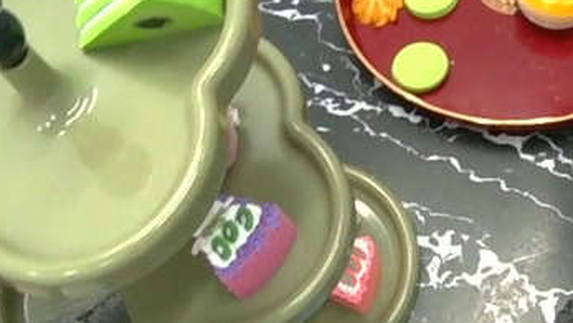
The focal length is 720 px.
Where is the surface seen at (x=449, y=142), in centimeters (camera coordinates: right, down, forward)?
(12.6, -1.4, 54.2)

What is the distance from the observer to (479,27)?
1.896 feet

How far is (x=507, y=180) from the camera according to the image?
20.22 inches

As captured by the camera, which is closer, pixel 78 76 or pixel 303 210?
pixel 78 76

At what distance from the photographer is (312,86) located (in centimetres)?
60.1

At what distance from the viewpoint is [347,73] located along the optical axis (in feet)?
1.960

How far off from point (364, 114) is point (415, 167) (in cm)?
6.5

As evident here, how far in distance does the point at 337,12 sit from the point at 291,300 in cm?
30.1

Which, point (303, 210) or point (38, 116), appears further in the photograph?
point (303, 210)

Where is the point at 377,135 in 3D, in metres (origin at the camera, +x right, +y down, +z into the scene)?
(0.073, -0.020, 0.562)

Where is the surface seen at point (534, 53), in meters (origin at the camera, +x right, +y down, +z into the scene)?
(0.195, -0.085, 0.553)

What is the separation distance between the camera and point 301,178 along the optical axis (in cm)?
40.9

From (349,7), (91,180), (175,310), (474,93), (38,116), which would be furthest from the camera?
(349,7)

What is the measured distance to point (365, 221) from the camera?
515 millimetres

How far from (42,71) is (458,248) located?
30.8cm

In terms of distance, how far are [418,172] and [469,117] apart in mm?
56

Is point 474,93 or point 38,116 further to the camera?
point 474,93

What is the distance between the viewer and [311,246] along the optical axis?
388 millimetres

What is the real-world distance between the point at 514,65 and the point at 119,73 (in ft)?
1.112

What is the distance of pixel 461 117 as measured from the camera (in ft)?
1.702

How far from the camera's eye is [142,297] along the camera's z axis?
1.304ft

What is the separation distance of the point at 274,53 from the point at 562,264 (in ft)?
0.790

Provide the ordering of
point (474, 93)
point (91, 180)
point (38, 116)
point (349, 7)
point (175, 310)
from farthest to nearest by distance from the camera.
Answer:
1. point (349, 7)
2. point (474, 93)
3. point (175, 310)
4. point (38, 116)
5. point (91, 180)
